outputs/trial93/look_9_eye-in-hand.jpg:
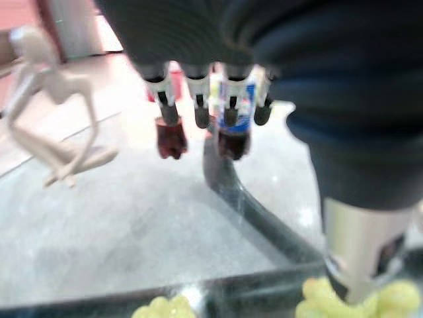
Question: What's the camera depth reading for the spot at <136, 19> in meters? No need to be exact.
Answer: Its depth is about 0.07 metres.

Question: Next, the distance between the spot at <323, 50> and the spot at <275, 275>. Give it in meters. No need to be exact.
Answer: The distance is about 0.22 metres.

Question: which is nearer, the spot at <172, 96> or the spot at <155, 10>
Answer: The spot at <155, 10>, by the look of it.

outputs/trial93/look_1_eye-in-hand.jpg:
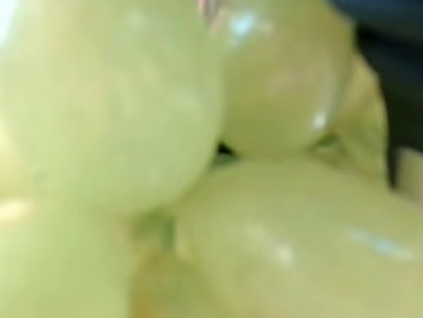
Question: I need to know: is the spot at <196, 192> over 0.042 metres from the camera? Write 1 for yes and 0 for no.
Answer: 1

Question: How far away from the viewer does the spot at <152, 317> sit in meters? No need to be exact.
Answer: Roughly 0.07 metres.

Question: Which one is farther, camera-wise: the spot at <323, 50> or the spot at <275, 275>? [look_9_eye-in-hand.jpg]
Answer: The spot at <275, 275> is farther.

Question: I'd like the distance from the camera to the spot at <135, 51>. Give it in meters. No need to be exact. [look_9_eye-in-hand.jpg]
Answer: 0.08 metres from the camera.

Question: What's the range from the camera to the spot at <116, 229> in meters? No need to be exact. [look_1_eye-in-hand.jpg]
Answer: Around 0.07 metres.

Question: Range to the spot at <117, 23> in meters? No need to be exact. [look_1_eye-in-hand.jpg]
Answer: About 0.05 metres.

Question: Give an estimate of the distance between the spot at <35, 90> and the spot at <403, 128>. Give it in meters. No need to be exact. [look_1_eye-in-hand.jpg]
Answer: About 0.06 metres.

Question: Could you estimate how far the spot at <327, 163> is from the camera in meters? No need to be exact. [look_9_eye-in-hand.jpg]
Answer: Roughly 0.05 metres from the viewpoint.

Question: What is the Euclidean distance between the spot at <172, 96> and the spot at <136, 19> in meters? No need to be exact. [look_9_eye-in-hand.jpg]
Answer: About 0.09 metres.

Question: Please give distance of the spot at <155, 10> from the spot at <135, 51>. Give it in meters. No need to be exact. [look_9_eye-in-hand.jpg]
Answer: That's roughly 0.02 metres.

